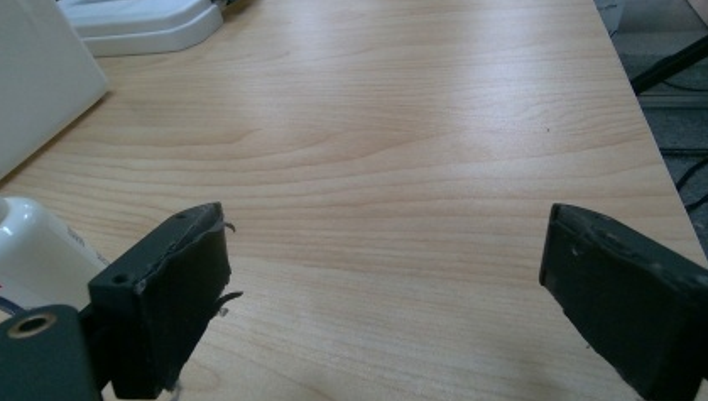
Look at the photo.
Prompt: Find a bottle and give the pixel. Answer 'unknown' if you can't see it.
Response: <36, 251>

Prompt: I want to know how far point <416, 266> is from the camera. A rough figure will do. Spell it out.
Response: One hundred thirty-four millimetres

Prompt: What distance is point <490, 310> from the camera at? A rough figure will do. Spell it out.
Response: One hundred nineteen millimetres

